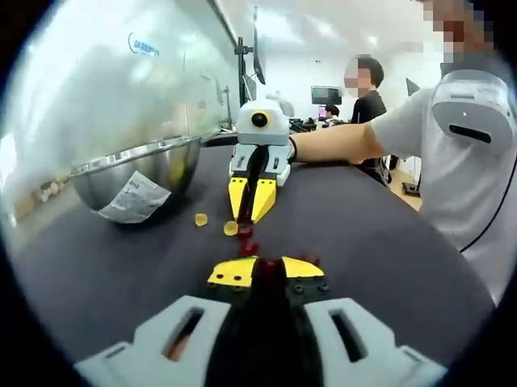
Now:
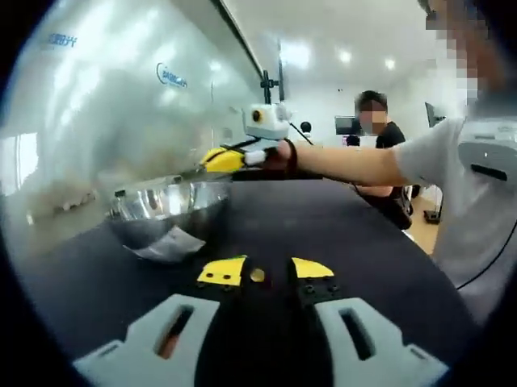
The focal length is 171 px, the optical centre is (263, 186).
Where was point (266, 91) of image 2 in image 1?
[241, 59]
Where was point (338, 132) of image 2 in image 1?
[313, 102]
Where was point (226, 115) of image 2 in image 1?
[200, 86]
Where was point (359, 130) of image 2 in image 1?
[337, 99]
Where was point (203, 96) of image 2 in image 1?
[177, 66]
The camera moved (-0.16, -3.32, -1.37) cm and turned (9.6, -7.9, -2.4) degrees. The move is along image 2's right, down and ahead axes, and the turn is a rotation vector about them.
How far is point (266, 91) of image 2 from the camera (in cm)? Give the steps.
In image 1: (241, 59)
Lens distortion: too large to triangulate
Estimated depth ~ 105.6 cm
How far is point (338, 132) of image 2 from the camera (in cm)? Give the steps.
In image 1: (313, 102)
Lens distortion: too large to triangulate
Estimated depth ~ 294.8 cm
